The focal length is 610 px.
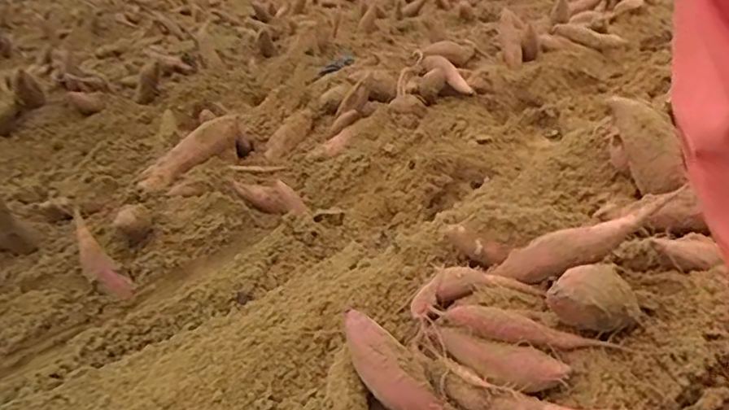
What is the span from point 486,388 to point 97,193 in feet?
3.000

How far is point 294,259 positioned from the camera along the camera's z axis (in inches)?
43.21

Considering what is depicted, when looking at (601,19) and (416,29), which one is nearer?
(601,19)

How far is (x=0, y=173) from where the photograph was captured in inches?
64.93

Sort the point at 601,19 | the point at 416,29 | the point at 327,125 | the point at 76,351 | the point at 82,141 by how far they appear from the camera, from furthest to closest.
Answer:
the point at 416,29, the point at 601,19, the point at 82,141, the point at 327,125, the point at 76,351

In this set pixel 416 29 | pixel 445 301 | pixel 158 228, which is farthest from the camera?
pixel 416 29

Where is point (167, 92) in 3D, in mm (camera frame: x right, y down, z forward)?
(-665, -380, 2049)

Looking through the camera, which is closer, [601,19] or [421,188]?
[421,188]

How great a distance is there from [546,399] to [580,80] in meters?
1.532

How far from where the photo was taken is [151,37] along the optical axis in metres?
2.634

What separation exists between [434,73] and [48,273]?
1.079 metres

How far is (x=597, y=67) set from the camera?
2000 millimetres

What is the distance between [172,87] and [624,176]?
1556 mm

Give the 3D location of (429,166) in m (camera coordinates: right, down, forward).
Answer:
(0.134, -0.080, 1.255)

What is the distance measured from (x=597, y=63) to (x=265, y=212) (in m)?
1.320

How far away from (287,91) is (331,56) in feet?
2.720

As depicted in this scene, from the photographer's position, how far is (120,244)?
1.167 metres

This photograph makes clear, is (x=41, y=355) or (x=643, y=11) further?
(x=643, y=11)

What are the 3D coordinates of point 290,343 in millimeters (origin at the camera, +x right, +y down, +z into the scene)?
(-95, 177, 774)

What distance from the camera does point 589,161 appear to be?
1071mm

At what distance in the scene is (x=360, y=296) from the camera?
826 millimetres

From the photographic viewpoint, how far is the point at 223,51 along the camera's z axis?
7.869ft

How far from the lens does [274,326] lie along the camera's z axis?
0.821 metres
